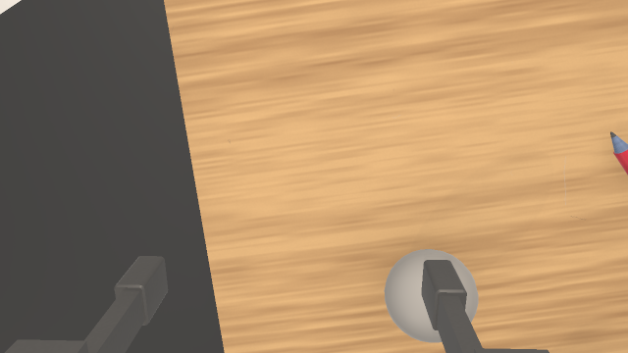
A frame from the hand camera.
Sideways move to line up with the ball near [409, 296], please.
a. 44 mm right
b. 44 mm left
a.
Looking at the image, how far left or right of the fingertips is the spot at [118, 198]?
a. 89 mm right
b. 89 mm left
b.
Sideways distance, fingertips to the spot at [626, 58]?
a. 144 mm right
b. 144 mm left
a.
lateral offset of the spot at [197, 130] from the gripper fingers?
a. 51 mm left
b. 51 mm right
a.
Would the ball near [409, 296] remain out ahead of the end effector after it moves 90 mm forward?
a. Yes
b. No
b.
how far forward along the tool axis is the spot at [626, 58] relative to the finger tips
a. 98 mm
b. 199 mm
a.
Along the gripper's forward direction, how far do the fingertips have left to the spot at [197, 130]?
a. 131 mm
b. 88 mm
b.
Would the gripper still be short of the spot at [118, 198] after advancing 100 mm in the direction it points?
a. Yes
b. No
b.
